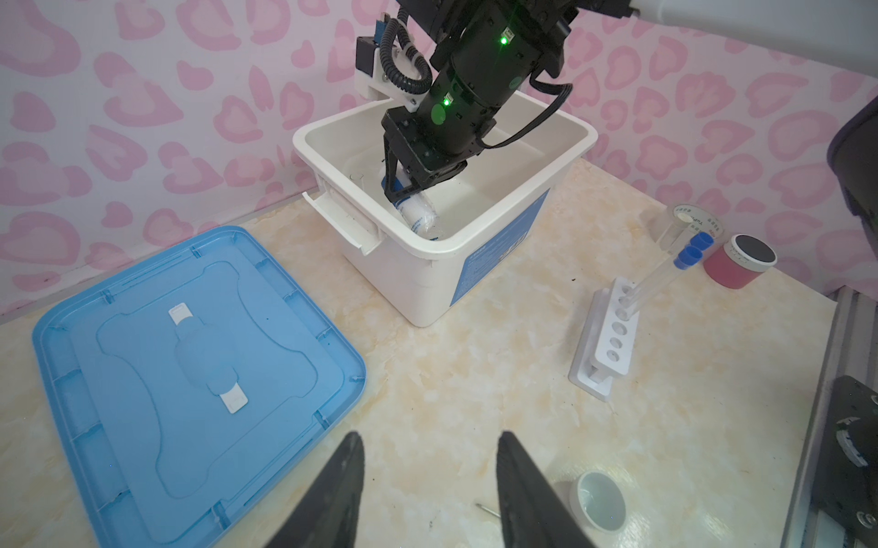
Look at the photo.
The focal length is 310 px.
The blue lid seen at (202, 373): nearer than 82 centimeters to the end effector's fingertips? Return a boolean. True
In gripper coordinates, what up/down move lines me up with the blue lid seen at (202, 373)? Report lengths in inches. 6.3 inches down.
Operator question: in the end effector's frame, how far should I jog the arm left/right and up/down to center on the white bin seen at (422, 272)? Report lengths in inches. 0.1 inches left; 1.8 inches down.
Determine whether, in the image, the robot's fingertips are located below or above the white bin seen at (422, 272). Below.
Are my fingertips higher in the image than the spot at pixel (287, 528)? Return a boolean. True.
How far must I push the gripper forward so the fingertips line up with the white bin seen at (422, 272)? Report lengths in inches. About 8.0 inches.
